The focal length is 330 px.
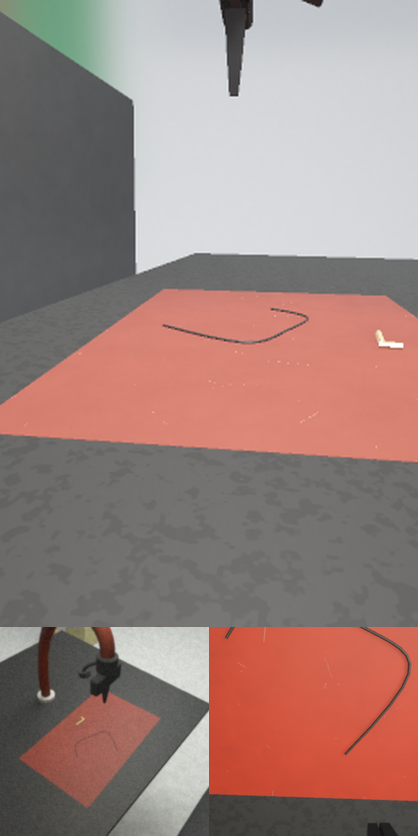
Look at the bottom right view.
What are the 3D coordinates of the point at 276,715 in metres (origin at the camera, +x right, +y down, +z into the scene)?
(-0.041, -0.018, 0.368)

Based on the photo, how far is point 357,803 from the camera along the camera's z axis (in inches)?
15.80

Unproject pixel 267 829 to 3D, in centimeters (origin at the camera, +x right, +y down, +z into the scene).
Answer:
(-5.9, 12.6, 41.9)

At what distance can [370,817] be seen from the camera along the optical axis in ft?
1.337

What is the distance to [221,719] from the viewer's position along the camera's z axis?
37.2 centimetres

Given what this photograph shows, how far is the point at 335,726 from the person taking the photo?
14.55 inches

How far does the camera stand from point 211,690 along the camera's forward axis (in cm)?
36.2

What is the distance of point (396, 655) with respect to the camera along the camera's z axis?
13.48 inches

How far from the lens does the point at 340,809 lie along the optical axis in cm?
40.5

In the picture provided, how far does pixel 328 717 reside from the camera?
1.204 ft

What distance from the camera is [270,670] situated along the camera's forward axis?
0.352 metres
